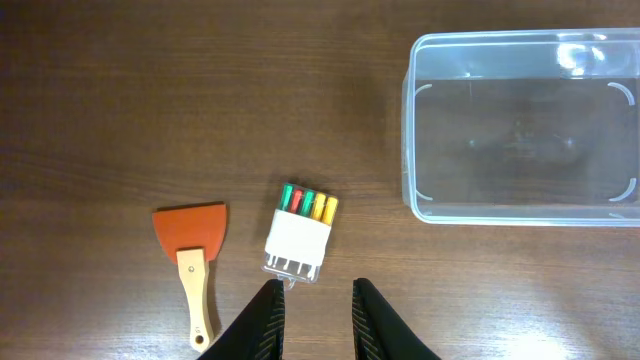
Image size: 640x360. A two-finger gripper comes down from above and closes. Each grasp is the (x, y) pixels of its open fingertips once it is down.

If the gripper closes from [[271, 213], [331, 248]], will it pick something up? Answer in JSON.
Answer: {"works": true}

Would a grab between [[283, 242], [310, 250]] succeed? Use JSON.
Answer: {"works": false, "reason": "too_narrow"}

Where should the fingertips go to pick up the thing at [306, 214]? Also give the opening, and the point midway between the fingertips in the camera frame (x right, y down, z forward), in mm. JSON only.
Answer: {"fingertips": [[266, 222], [334, 242]], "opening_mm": 90, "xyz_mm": [-26, 64, 409]}

